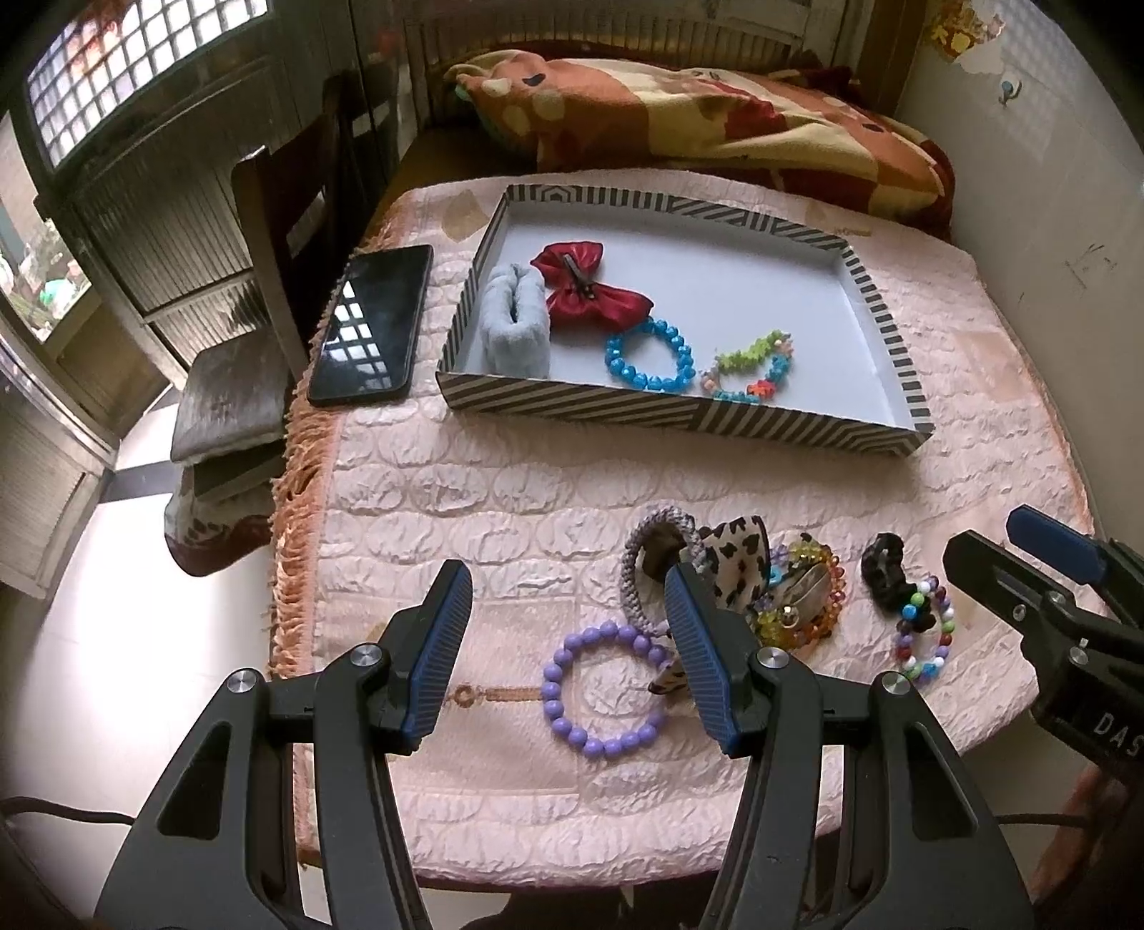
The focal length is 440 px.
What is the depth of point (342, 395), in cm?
25.6
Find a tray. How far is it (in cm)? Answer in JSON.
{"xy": [728, 275], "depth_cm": 32.2}
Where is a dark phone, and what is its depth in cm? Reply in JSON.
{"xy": [363, 363], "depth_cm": 26.7}
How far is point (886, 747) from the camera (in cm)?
4.8
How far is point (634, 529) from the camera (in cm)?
22.9
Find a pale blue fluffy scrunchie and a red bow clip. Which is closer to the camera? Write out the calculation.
Pale blue fluffy scrunchie: pixel (514, 315), depth ≈ 24.0 cm
Red bow clip: pixel (578, 298), depth ≈ 28.1 cm
Depths: 24.0 < 28.1
Closer to the camera: pale blue fluffy scrunchie
